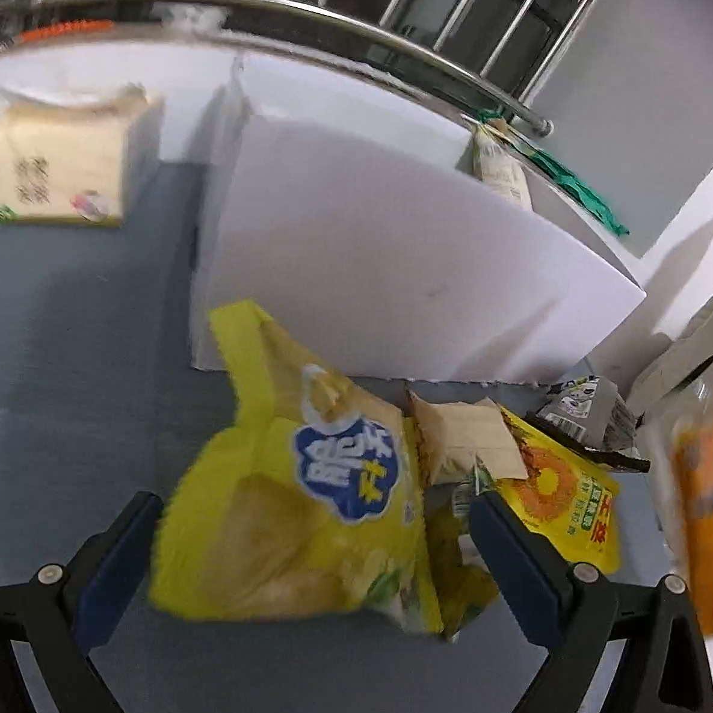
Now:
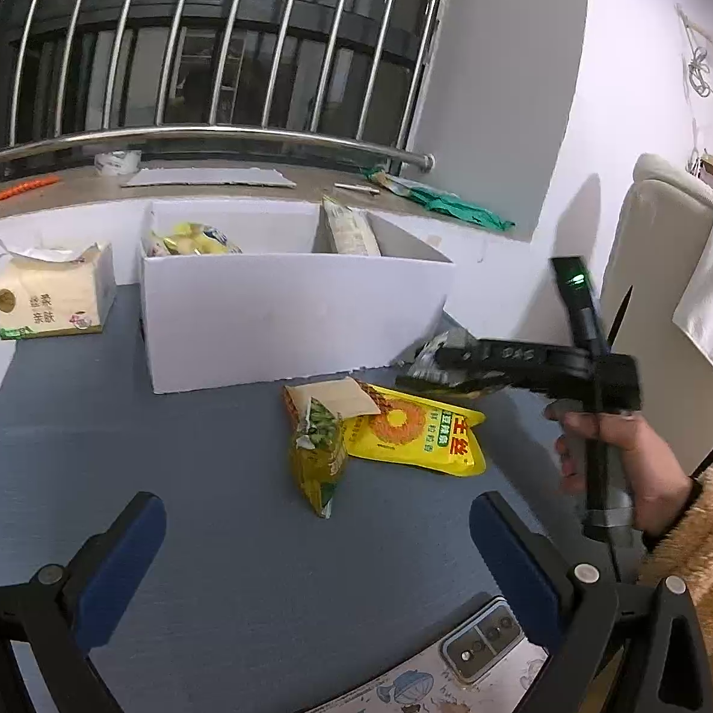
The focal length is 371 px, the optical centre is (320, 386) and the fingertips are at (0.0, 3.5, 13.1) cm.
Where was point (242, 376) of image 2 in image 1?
[346, 361]
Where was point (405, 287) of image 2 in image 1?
[586, 293]
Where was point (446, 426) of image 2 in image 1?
[594, 503]
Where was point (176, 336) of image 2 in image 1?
[271, 267]
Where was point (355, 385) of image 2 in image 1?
[501, 420]
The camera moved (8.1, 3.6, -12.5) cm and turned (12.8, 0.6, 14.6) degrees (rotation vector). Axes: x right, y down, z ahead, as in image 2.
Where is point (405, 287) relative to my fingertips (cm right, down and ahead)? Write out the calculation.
Same point in image 1: (586, 293)
Lens distortion: too large to triangulate
Depth ≈ 31.9 cm
Right of the camera ≈ 7.6 cm
Down from the camera ≈ -8.9 cm
Offset = (right, down, depth) − fingertips = (7.6, -8.9, 31.9) − (0.0, 3.5, 13.1) = (7.6, -12.4, 18.8) cm
Between the fingers? no
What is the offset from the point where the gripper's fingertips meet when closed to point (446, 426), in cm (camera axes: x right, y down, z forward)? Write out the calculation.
Same point in image 1: (594, 503)
Lens distortion: too large to triangulate
Depth ≈ 28.1 cm
Right of the camera ≈ 10.0 cm
Down from the camera ≈ 3.1 cm
Offset = (right, down, depth) − fingertips = (10.0, 3.1, 28.1) − (0.0, 3.5, 13.1) = (10.0, -0.4, 15.0) cm
Between the fingers? no
